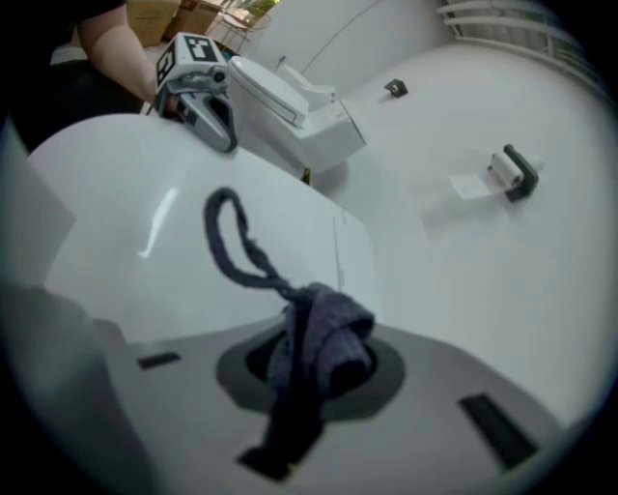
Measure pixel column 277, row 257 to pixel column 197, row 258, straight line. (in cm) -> 9.5
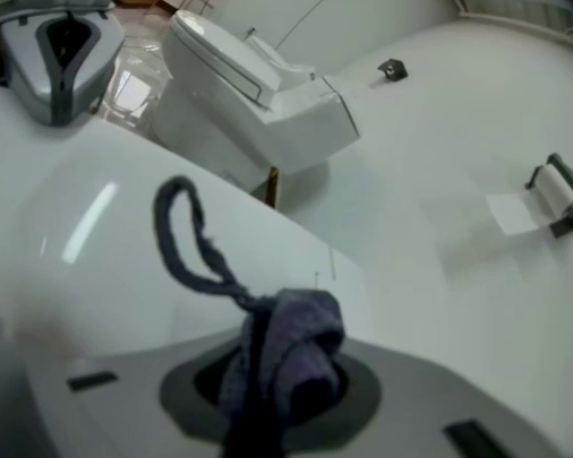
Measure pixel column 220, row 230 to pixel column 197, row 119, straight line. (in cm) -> 64.9
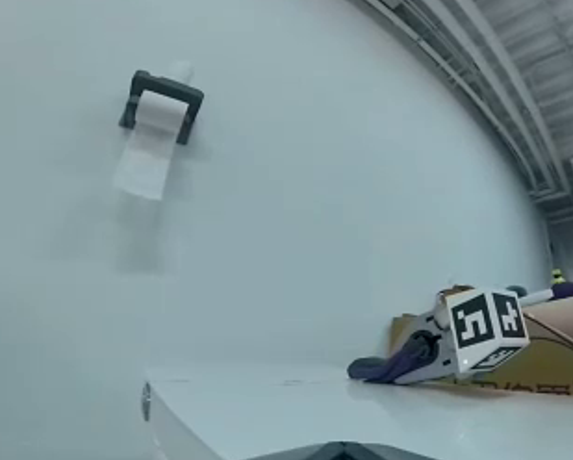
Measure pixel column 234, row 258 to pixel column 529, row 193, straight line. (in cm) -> 389.0
